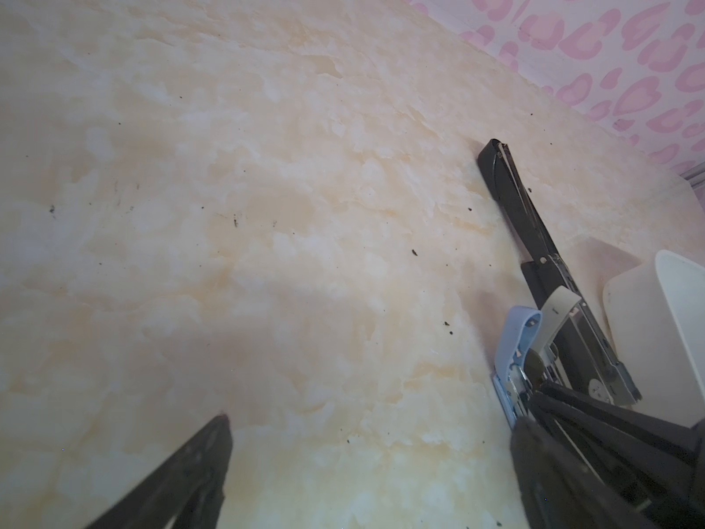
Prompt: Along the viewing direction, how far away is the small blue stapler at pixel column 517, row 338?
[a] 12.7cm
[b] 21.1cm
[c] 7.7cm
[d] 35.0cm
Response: b

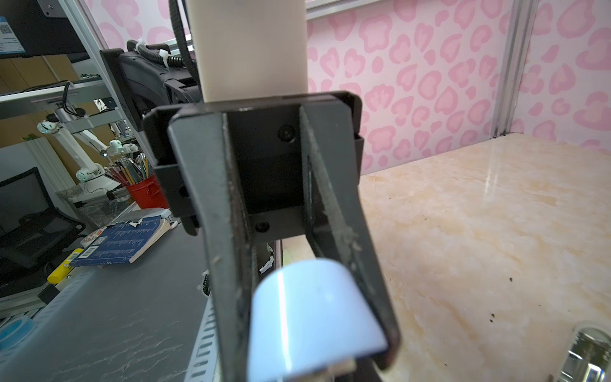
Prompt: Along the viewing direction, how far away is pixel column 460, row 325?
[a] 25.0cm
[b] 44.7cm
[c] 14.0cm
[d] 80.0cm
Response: a

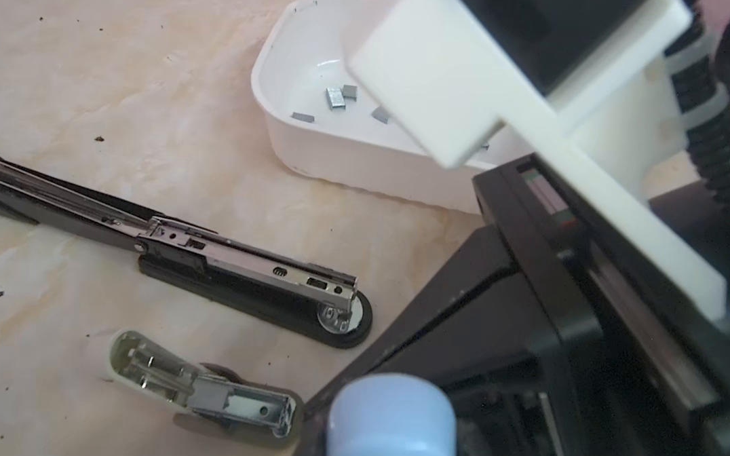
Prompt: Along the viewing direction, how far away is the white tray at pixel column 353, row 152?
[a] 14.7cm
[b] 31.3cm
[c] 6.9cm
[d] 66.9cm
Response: b

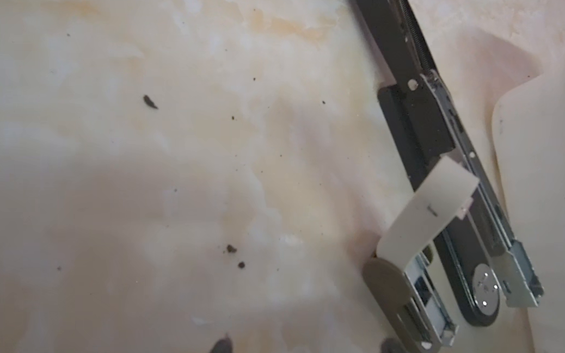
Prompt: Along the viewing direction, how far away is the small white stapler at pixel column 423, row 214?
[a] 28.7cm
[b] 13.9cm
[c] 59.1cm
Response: b

